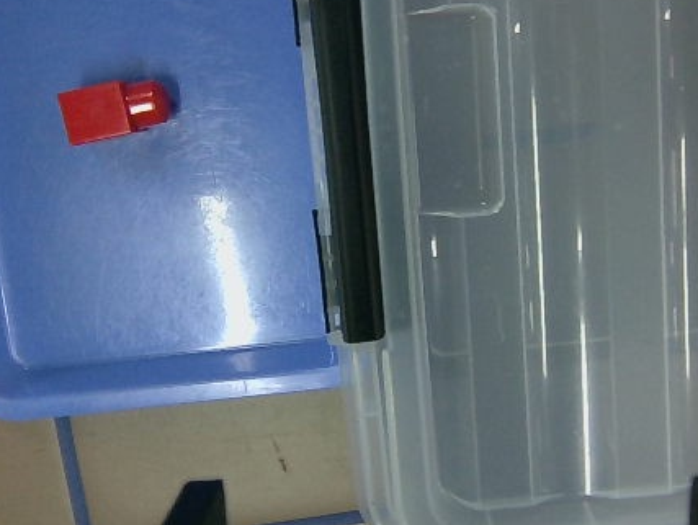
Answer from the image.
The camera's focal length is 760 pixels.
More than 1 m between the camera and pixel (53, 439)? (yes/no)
No
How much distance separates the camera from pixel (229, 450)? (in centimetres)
51.8 cm
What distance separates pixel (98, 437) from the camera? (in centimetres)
51.9 cm
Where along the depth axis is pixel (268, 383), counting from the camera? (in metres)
0.482 m
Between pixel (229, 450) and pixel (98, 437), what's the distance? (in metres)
0.085 m
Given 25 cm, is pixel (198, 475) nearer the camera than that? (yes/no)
No
